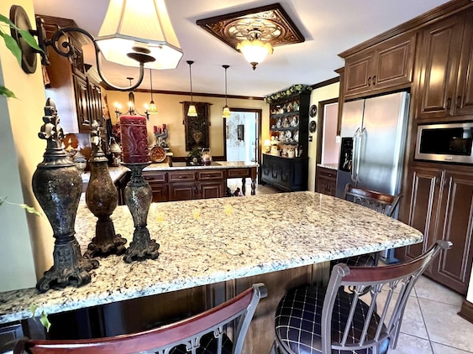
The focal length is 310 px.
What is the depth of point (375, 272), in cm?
91.4
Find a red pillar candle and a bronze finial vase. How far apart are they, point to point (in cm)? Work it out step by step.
Red pillar candle: at (134, 139), depth: about 97.4 cm
Bronze finial vase: at (60, 206), depth: about 88.7 cm
Difference in the image plane: about 27.0 cm
Depth difference = 97.4 - 88.7 = 8.7 cm
Straight-line distance = sqrt(difference in the image plane^2 + depth difference^2) = sqrt(27.0^2 + 8.7^2) = 28.4 cm
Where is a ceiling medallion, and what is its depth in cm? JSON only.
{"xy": [254, 23], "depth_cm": 231.7}
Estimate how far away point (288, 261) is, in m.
1.057
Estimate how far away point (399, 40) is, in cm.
232.9
